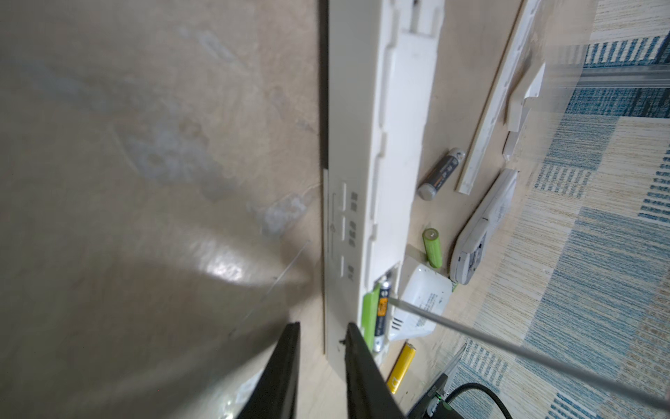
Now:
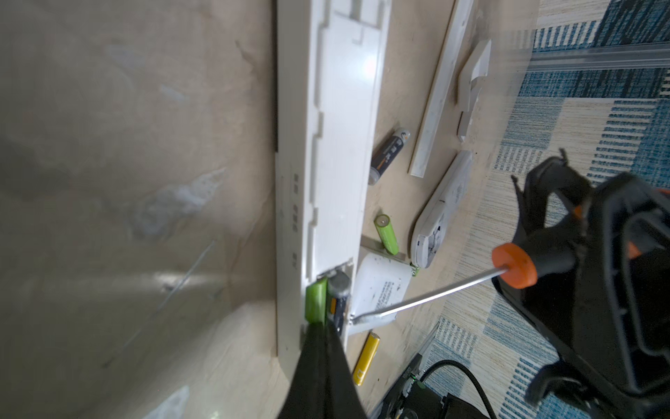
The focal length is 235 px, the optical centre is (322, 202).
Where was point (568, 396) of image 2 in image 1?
out of view
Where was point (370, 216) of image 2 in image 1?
[419, 229]
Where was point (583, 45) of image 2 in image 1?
[643, 61]
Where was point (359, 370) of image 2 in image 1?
[394, 379]
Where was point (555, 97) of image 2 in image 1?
[608, 115]
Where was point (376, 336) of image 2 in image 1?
[412, 347]
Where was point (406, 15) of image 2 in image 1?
[471, 45]
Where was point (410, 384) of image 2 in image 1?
[435, 404]
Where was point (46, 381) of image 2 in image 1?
[198, 340]
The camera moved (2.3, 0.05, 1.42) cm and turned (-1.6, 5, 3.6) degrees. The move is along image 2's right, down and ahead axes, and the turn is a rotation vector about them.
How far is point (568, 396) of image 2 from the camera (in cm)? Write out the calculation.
Match in image 1: out of view, so can't triangulate
Estimated depth ≈ 15.4 cm
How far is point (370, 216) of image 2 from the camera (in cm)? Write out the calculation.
Match in image 1: (419, 229)
Lens distortion: small
Without the rotation = (419, 229) rotated by (1.6, -5, -3.6) degrees = (397, 216)
Disparity in x = 397 - 370 = 27 px
Pixels from centre = 397 - 322 = 75 px
Depth = (focal length * move right - pixels from centre * move ahead) / disparity = (235 * 2.3 - 75 * 1.42) / 27 = (540.5 - 106.5) / 27 = 434 / 27 = 16.1 cm
